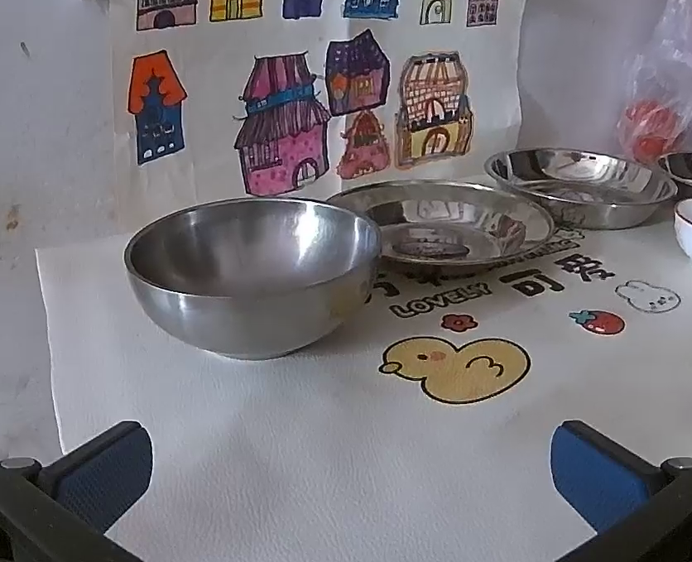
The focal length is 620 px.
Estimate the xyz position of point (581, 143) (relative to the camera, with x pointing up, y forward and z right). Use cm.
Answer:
(15.2, 63.8, 26.0)

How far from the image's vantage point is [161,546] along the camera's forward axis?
7.46 inches

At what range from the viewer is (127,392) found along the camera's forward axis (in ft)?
0.888

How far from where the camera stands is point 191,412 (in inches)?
10.17

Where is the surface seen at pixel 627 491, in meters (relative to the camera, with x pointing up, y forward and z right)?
(-0.038, 0.099, 0.051)

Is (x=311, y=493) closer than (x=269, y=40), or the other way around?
(x=311, y=493)

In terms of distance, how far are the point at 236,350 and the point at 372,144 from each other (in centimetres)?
28.9

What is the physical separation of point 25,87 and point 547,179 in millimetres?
423

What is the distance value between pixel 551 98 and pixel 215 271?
43.6 centimetres

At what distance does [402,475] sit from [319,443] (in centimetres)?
3.7

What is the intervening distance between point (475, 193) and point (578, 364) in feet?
0.663

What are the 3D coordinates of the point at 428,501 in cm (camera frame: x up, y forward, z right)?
(-7.9, 21.1, 2.9)

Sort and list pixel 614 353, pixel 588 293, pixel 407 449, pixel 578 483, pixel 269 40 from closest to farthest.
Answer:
1. pixel 578 483
2. pixel 407 449
3. pixel 614 353
4. pixel 588 293
5. pixel 269 40

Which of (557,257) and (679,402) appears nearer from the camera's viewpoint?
(679,402)

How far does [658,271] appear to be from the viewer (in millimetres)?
380

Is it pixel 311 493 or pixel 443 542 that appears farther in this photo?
pixel 311 493

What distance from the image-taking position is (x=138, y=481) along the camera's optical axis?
12.3 cm

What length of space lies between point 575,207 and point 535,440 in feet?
0.837

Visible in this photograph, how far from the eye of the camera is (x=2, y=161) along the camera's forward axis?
0.385 m

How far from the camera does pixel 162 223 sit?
312mm

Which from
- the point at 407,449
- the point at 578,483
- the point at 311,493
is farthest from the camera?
the point at 407,449

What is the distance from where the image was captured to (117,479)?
11.4 centimetres

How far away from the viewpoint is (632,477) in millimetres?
98
